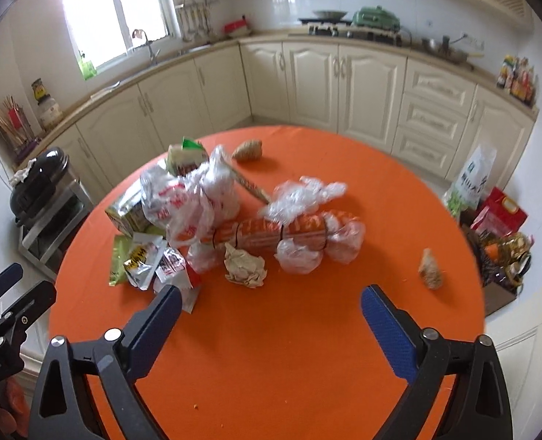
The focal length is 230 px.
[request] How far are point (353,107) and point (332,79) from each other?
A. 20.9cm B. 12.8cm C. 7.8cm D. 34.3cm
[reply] A. 20.9cm
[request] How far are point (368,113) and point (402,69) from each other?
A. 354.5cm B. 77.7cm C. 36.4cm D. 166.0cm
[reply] C. 36.4cm
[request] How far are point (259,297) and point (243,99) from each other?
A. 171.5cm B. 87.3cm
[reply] A. 171.5cm
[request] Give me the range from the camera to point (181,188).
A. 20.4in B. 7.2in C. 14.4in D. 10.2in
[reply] B. 7.2in
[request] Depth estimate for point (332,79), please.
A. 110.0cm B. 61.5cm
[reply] A. 110.0cm
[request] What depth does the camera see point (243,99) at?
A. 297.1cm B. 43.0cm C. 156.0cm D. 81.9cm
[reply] C. 156.0cm
